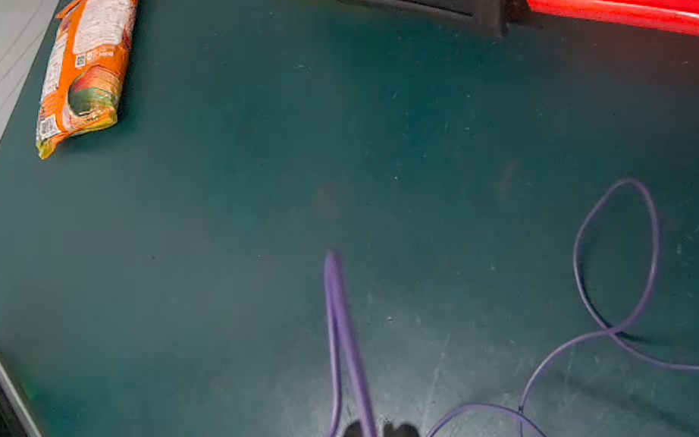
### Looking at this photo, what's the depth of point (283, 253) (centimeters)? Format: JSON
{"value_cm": 32.9}

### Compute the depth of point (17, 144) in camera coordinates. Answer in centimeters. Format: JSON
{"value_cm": 59.2}

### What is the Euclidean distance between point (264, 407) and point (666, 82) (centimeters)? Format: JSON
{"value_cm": 26.5}

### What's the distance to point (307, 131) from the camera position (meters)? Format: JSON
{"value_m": 0.339}

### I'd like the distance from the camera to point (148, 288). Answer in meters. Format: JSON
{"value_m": 0.400}

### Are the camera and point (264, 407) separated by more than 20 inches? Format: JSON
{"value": false}

